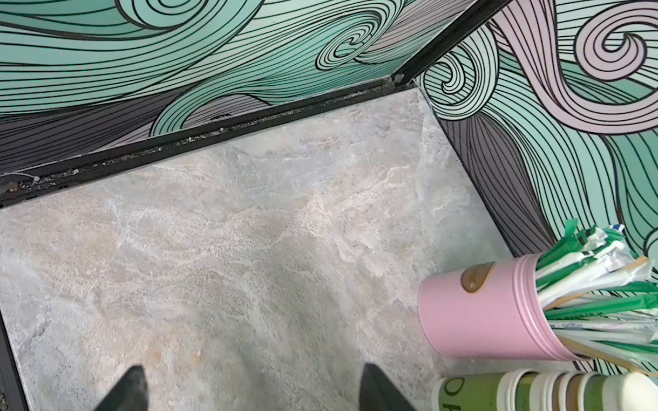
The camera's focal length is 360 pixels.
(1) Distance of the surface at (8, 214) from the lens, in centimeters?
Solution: About 29.0 centimeters from the camera.
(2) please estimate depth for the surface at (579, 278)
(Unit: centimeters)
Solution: Its depth is about 41.6 centimeters.
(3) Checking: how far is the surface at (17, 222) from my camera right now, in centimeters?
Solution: Depth: 29.2 centimeters.
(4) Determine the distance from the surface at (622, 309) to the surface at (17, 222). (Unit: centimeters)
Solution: Approximately 61.8 centimeters.
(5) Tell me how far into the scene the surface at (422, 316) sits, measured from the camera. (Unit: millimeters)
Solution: That's 548 millimeters.
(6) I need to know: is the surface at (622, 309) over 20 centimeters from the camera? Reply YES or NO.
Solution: YES
